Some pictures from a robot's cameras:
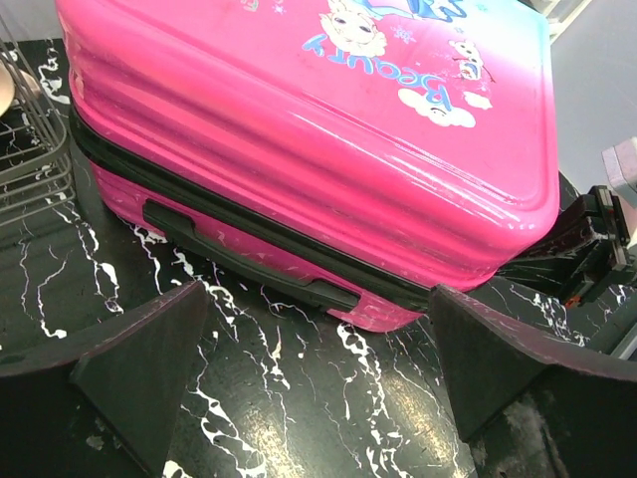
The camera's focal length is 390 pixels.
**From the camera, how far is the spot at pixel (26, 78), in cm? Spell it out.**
forty-one centimetres

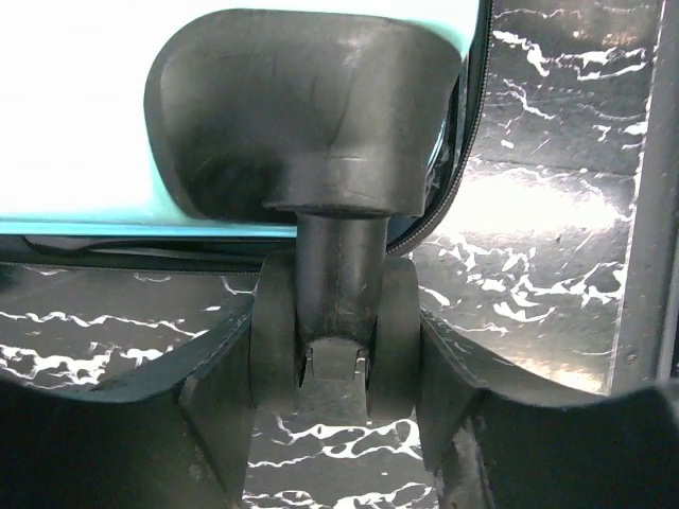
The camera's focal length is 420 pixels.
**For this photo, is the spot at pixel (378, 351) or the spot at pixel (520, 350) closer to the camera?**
the spot at pixel (378, 351)

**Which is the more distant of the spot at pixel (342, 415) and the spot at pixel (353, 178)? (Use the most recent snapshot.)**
the spot at pixel (342, 415)

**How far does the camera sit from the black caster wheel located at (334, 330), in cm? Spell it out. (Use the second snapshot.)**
eleven centimetres

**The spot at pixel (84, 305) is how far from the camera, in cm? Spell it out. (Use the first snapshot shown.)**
thirty-six centimetres

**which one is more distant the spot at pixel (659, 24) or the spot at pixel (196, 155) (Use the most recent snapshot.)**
the spot at pixel (659, 24)

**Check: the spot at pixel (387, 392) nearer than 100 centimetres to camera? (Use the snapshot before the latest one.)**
yes

